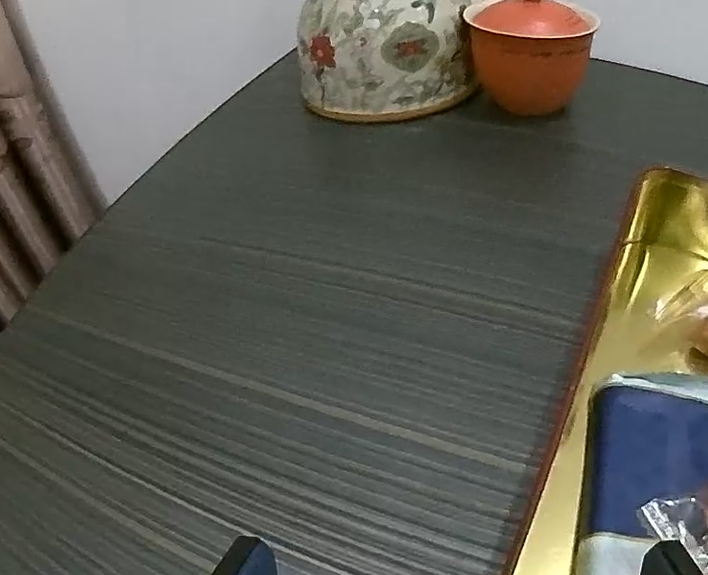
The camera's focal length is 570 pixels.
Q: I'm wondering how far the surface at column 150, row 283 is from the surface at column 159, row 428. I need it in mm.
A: approx 96 mm
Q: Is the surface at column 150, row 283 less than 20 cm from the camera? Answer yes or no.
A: no
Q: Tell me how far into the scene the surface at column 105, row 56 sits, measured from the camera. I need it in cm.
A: Estimated at 67.3 cm.
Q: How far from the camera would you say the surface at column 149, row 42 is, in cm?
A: 62.9 cm.
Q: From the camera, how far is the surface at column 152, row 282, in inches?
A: Somewhere near 11.8 in.
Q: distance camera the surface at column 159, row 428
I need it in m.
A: Looks like 0.231 m.
